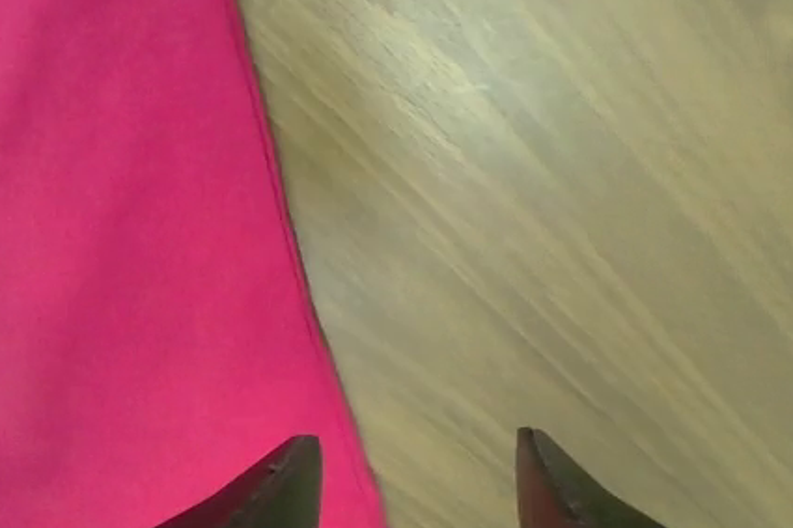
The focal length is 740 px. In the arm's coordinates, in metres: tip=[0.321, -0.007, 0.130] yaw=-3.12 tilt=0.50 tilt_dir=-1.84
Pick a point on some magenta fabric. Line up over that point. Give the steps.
Magenta fabric: pixel (84, 338)
Spot straight below the gripper: (379, 289)
Error right in the image ≈ -0.095 m
Error up in the image ≈ -0.010 m
Image right, in the arm's axes = (cos(yaw), sin(yaw)) = (cos(-3.12), sin(-3.12)) = (-1.000, -0.022)
Image up, in the arm's axes = (-sin(yaw), cos(yaw)) = (0.022, -1.000)
Move = error right × image right + error up × image up = -0.095 × (-1.000, -0.022) + (-0.010) × (0.022, -1.000) = (0.095, 0.012) m
New position = tip + move = (0.321, -0.007) + (0.095, 0.012) = (0.416, 0.005) m
Length of the move = √(0.095² + 0.012²) = 0.096 m
Lined up before the move (within 0.02 m)? 0.096 ≥ 0.02, so no
